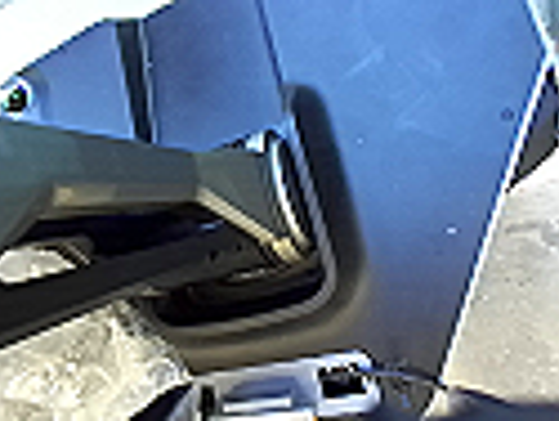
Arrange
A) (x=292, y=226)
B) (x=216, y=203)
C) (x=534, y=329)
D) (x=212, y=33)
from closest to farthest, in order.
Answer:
1. (x=216, y=203)
2. (x=292, y=226)
3. (x=212, y=33)
4. (x=534, y=329)

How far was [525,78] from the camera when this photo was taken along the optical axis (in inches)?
13.83

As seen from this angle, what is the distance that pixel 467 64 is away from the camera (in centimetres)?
37.8

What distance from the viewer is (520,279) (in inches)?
24.71

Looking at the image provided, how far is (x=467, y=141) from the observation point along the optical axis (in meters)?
0.371

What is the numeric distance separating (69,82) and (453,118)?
0.475 meters

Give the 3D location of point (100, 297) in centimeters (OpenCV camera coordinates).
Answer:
(-7.9, 3.9, 17.7)

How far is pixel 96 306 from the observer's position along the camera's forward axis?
179 millimetres

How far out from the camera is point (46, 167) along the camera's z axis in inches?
5.69

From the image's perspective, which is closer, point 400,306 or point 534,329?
point 400,306

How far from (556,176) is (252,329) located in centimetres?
53.2

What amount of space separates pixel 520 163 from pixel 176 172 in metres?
0.299

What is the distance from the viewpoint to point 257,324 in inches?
15.26

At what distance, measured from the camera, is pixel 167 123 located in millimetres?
499

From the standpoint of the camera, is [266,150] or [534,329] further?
[534,329]

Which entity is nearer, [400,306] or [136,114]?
[400,306]

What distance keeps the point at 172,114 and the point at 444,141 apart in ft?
1.032

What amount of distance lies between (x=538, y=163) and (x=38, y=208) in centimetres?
39.8

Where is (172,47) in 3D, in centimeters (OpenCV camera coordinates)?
(-13.8, -21.0, 51.5)

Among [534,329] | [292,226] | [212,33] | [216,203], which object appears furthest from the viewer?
[534,329]

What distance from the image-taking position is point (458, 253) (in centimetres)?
35.4

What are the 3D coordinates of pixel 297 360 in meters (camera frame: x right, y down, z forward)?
(0.017, 0.143, 0.385)

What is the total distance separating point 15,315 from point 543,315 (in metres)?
0.692
